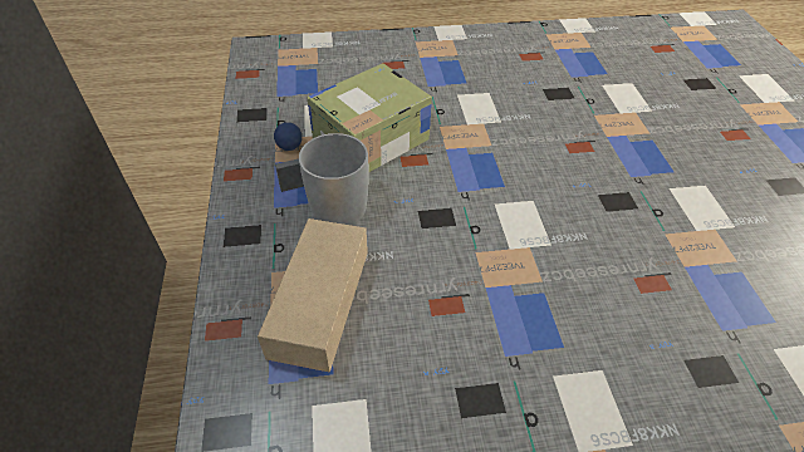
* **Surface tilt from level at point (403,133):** 90 deg
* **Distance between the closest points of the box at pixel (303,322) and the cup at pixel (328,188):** 0.028m
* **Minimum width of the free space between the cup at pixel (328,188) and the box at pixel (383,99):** 0.018m
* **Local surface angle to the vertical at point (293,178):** 0 deg
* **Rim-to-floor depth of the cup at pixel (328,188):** 0.092m
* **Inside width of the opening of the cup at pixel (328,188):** 0.082m
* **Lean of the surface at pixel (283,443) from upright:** 90 deg
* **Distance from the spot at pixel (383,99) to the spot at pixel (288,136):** 0.152m
